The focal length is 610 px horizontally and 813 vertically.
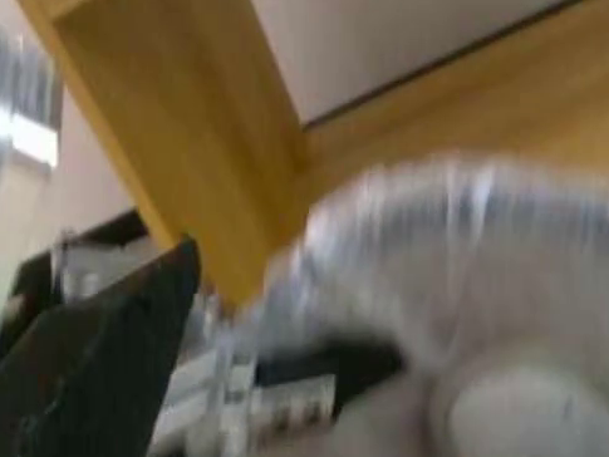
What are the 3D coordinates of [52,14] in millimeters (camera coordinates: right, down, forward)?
(-175, -113, 468)

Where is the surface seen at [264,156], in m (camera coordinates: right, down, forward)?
(-0.043, -0.061, 0.712)

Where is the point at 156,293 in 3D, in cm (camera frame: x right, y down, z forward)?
(-2.5, 0.8, 11.0)

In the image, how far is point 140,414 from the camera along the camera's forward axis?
0.102 m

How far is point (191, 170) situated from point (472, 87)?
356 millimetres

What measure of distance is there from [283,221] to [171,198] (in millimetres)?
196

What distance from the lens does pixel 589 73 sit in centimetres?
62.8

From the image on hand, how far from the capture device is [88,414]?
8.7 centimetres

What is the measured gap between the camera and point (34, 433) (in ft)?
0.252

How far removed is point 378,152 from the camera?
0.747 m

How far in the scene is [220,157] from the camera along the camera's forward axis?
62.9cm

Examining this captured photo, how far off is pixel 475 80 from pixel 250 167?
0.944 feet

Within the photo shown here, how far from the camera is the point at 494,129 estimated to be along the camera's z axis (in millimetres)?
659

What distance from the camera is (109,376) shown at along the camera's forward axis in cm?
9.3

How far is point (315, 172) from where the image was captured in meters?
0.793
